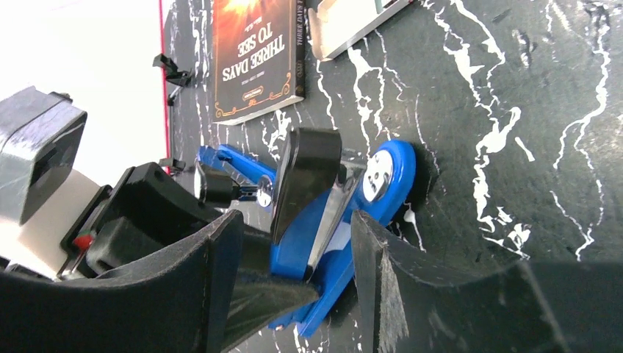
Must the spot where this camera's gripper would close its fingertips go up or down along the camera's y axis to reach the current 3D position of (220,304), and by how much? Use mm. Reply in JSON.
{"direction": "down", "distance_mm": 25}

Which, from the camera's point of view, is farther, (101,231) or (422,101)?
(422,101)

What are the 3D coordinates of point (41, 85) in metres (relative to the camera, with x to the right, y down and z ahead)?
(-0.481, -0.167, 0.559)

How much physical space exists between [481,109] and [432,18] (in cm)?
5.6

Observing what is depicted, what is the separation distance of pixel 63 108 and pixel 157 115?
15.14 inches

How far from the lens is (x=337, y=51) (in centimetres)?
21.2

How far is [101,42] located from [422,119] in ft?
1.897

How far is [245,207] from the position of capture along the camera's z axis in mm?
336

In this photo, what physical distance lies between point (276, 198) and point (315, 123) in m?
0.098

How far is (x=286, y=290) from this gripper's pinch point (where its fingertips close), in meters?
0.058

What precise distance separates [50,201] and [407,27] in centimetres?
19.7

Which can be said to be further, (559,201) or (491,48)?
(491,48)

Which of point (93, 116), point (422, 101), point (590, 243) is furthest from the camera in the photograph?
point (93, 116)

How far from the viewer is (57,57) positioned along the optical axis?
1.804 ft

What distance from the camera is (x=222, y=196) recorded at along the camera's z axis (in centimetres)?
24.9

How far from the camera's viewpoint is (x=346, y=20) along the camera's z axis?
0.664 feet

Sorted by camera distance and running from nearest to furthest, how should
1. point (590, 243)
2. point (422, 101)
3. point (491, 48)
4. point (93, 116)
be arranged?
1. point (590, 243)
2. point (491, 48)
3. point (422, 101)
4. point (93, 116)

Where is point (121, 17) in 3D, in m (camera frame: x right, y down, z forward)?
(-0.311, -0.265, 0.514)

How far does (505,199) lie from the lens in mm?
131

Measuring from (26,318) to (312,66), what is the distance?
0.758 feet

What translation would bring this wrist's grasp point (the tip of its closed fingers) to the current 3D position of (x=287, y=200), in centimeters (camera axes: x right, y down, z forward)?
(-0.4, -0.8, 0.3)

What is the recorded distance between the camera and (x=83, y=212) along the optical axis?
0.157 metres

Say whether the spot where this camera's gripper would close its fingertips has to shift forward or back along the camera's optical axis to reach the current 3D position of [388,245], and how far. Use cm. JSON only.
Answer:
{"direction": "back", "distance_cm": 5.2}

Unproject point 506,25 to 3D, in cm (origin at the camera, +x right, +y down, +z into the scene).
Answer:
(8.1, -6.4, 13.1)

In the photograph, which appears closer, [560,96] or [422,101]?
[560,96]

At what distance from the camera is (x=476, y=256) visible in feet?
0.460

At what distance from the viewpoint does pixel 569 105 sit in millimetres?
113
